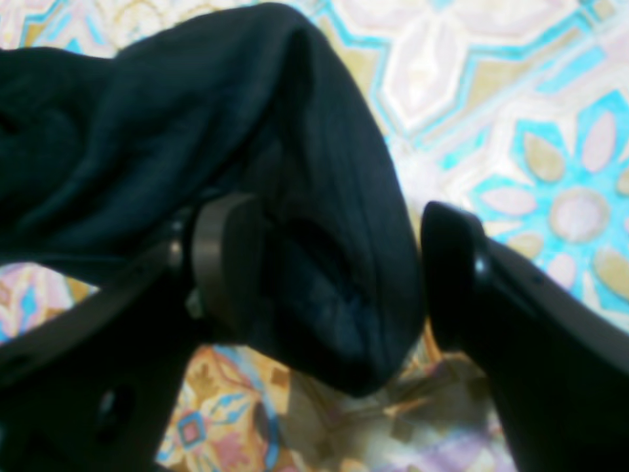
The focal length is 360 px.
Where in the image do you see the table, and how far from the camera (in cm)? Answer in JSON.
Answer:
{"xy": [571, 197], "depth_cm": 11.1}

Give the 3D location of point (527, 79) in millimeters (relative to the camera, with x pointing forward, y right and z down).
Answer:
(114, 70, -52)

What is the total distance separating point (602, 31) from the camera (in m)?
0.11

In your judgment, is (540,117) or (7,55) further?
(7,55)

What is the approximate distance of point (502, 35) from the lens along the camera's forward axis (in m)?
0.12

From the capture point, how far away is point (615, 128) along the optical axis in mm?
106

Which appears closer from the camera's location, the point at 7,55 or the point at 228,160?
the point at 228,160

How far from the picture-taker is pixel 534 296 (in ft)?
0.21

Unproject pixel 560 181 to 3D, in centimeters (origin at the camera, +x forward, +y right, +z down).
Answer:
(11.2, 8.0, -1.8)

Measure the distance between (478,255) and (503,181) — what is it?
56 millimetres

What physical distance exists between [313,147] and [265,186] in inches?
0.97

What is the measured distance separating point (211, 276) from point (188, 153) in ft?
0.25

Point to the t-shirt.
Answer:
(320, 216)

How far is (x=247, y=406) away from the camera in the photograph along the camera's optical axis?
0.16 metres

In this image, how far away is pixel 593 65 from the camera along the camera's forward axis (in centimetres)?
10.7

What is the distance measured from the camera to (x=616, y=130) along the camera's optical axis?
0.11 m

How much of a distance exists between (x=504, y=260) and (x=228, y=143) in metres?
0.10

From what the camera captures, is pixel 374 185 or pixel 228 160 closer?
pixel 374 185

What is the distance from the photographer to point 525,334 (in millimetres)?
66
